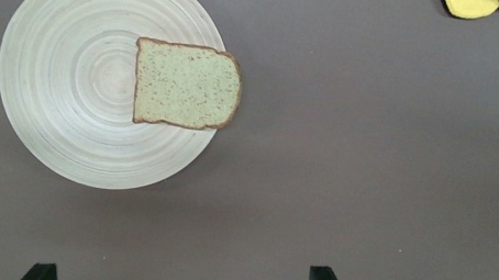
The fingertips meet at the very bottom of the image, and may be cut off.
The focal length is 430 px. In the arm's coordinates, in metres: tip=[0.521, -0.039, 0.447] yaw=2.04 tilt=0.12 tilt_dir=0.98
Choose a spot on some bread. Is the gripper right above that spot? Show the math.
Bread: at (188, 84)
Spot straight below the gripper: (186, 102)
Gap right in the image ≈ 0.003 m
Gap up in the image ≈ 0.024 m
Image right, in the arm's axes = (cos(yaw), sin(yaw)) = (cos(2.04), sin(2.04)) = (-0.452, 0.892)
Image up, in the arm's axes = (-sin(yaw), cos(yaw)) = (-0.892, -0.452)
Move = gap right * image right + gap up * image up = 0.003 * (-0.452, 0.892) + 0.024 * (-0.892, -0.452) = (-0.023, -0.008) m
New position = tip + move = (0.521, -0.039) + (-0.023, -0.008) = (0.498, -0.047) m
Distance to move = sqrt((-0.023)^2 + (-0.008)^2) = 0.024 m
Lined up (within 0.02 m)? 0.024 >= 0.02, so no
